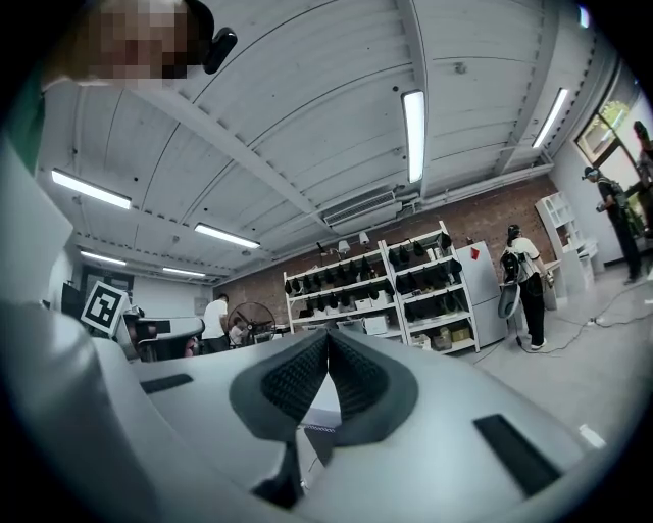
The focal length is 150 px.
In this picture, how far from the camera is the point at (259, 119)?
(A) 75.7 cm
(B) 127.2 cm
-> (B) 127.2 cm
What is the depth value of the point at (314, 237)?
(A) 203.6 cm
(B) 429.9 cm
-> (B) 429.9 cm
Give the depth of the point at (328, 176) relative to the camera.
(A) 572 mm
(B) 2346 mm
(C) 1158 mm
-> (B) 2346 mm
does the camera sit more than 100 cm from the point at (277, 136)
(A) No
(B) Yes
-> (B) Yes
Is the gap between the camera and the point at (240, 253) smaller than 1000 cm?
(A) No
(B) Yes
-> (B) Yes
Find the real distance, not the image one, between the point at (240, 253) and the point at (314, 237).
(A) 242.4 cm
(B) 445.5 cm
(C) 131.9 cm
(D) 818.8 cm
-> (A) 242.4 cm
